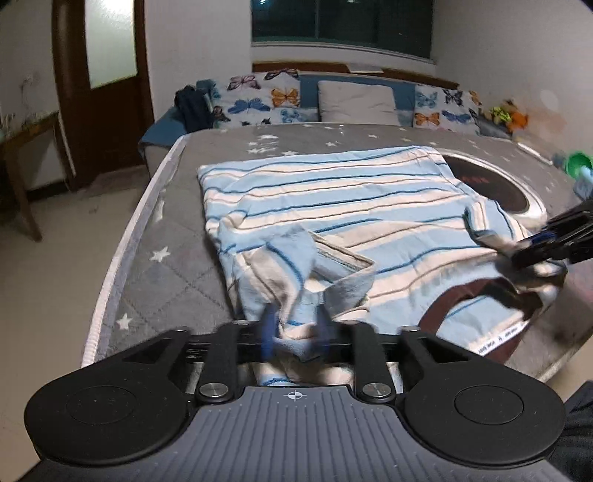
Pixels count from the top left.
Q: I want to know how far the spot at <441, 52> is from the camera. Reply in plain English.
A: 2.237 m, roughly.
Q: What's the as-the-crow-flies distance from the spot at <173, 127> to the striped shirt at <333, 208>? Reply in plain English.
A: My estimate is 1.260 m.
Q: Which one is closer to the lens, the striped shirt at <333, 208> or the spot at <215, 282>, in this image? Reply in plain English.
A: the spot at <215, 282>
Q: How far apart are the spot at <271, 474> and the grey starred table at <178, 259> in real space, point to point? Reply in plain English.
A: Best guess: 0.253 m.
